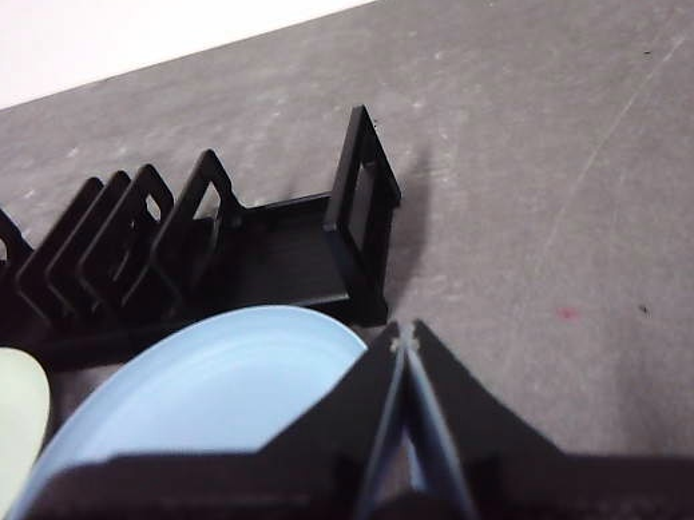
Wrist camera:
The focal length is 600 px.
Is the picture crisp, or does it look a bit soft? A bit soft and grainy
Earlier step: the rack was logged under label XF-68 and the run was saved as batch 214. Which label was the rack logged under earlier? The rack was logged under label XF-68.
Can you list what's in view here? Black rack, blue plate, part of a pale greenish plate, gripper fingers, grey surface
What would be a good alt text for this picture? A robot gripper hovers by a light blue plate, with a black slotted rack behind it on a grey surface.
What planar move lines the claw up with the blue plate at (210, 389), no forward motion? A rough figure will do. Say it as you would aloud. left: eleven centimetres, then down: fourteen centimetres
